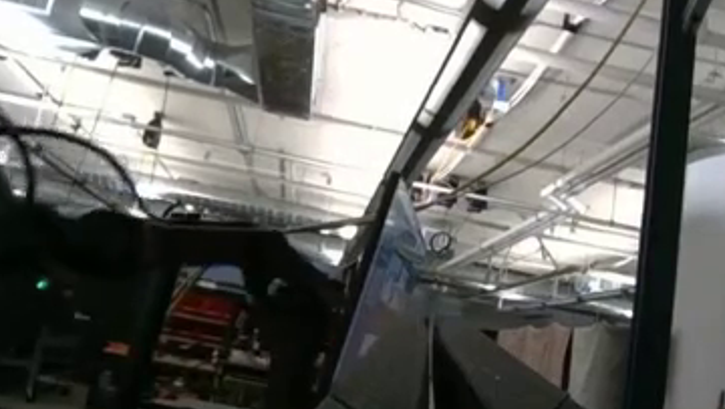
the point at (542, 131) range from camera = 4.11m
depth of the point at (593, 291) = 5.12m
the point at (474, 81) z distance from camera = 2.63m
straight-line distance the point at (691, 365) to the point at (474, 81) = 2.27m
